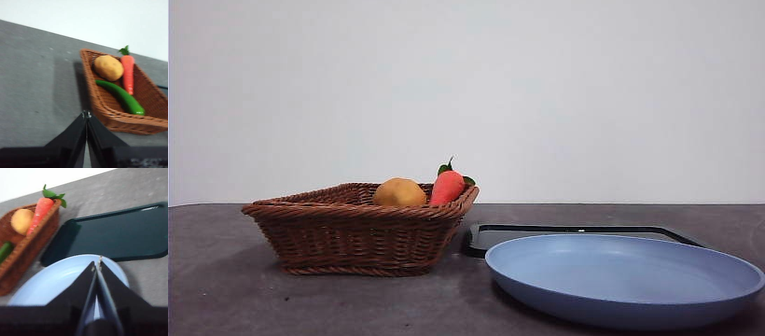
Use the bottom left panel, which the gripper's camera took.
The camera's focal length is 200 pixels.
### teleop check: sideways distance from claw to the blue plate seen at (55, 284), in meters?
0.074 left

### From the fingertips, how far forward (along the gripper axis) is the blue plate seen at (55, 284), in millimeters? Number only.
192

